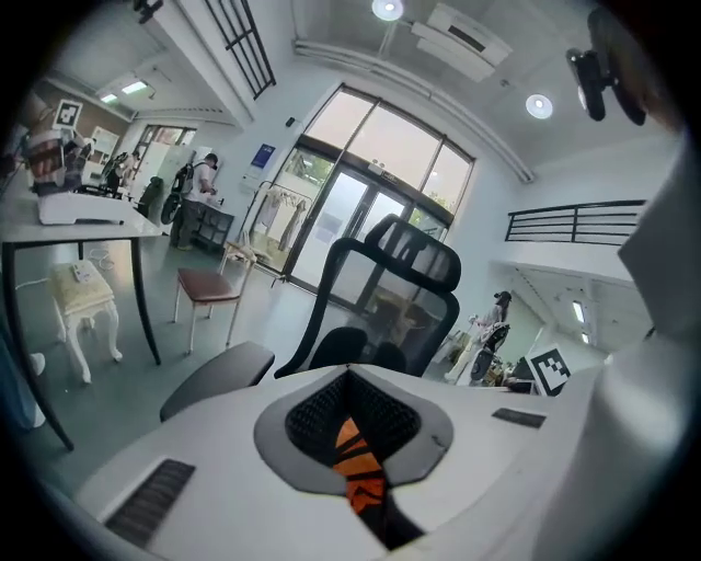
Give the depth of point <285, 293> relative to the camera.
~2.46 m
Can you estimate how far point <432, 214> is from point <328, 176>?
~2.15 m
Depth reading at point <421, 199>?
~2.90 m
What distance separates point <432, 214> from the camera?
~3.01 m
